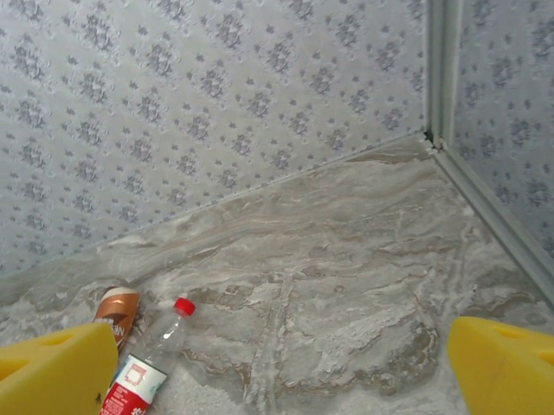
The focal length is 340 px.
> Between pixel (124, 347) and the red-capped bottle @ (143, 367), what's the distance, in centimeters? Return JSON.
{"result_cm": 11.8}
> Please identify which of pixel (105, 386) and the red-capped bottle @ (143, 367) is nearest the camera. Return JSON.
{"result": "pixel (105, 386)"}
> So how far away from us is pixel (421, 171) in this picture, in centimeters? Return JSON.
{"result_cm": 59.5}
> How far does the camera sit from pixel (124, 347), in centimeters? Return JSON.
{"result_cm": 54.7}
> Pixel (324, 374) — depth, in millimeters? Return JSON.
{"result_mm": 430}
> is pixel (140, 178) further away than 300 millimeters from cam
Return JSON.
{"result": true}
